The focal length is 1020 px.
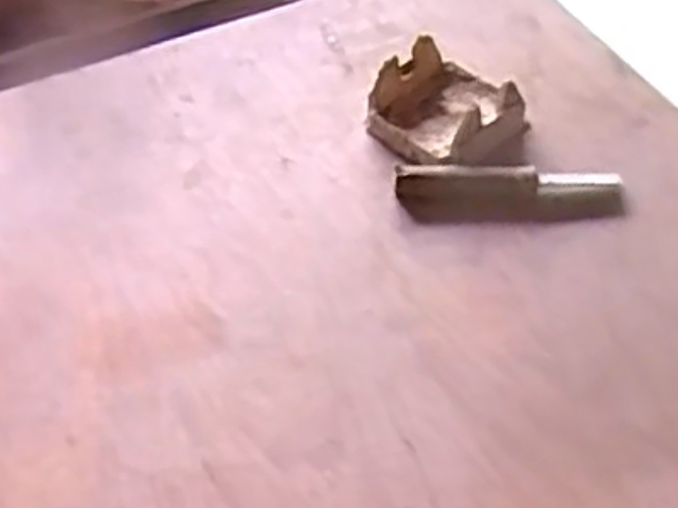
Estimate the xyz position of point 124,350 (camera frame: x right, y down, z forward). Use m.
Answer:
(-0.160, 0.072, 0.754)

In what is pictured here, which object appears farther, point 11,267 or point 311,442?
point 11,267

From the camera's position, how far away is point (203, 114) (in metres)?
0.926

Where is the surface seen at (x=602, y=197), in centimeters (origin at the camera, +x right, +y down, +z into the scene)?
(21.1, -4.5, 84.1)

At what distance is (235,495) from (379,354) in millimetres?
149

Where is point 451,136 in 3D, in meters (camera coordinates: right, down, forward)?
(0.095, -0.100, 0.878)

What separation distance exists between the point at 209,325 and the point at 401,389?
156mm

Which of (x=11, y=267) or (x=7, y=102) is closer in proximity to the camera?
(x=11, y=267)

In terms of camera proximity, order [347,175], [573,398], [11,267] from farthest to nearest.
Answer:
[347,175] > [11,267] > [573,398]

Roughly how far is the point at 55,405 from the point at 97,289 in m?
0.097

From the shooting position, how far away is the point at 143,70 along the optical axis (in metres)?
0.958

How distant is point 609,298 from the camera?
75.8 centimetres

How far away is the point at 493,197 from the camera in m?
0.841

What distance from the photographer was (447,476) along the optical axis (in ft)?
2.249

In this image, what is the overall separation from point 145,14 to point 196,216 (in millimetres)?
1311

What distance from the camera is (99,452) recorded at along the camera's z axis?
711mm

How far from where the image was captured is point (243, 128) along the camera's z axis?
0.899 metres

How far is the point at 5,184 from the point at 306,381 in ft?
1.030

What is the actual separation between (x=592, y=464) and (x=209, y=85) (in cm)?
50.6

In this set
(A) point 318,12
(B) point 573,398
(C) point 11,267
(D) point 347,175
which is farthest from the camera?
(A) point 318,12

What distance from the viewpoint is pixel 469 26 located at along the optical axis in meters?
0.985

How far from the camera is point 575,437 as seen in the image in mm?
683

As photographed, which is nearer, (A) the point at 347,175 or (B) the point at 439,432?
(B) the point at 439,432
